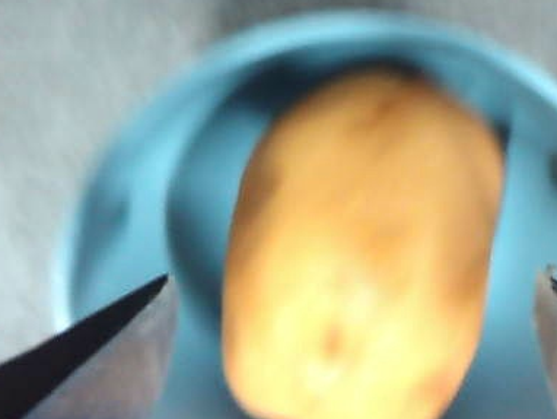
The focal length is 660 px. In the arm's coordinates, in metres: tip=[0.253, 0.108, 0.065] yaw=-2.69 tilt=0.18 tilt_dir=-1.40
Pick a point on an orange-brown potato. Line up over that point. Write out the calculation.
Orange-brown potato: pixel (363, 260)
Spot straight below the gripper: (365, 291)
Gap right in the image: about 0.000 m
Gap up in the image: about 0.007 m
Image right, in the arm's axes = (cos(yaw), sin(yaw)) = (cos(-2.69), sin(-2.69)) = (-0.900, -0.436)
Image up, in the arm's axes = (-sin(yaw), cos(yaw)) = (0.436, -0.900)
Move = gap right * image right + gap up * image up = 0.000 * (-0.900, -0.436) + 0.007 * (0.436, -0.900) = (0.003, -0.006) m
New position = tip + move = (0.253, 0.108) + (0.003, -0.006) = (0.256, 0.102) m
Length of the move = sqrt(0.003^2 + (-0.006)^2) = 0.007 m
Lined up to begin with (within 0.02 m)? 0.007 < 0.02, so yes
